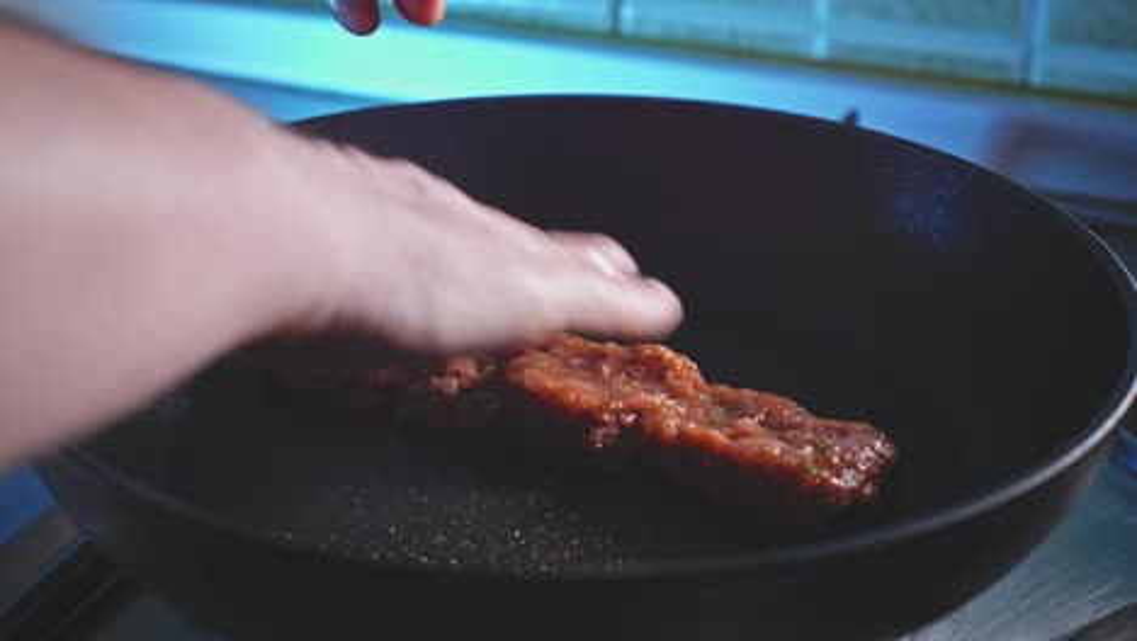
* **the point at 112,159 distance from viewpoint:** 355 millimeters
* **larger camera distance the point at 727,224 or the cooked meat patty near 647,423:** The point at 727,224
* **spatial distance the point at 662,477 to the cooked meat patty near 647,423:** 15 millimeters
* **lens-to-point at 662,477 distance:** 514 millimeters
* **the point at 953,532 distance to camera:** 402 millimeters
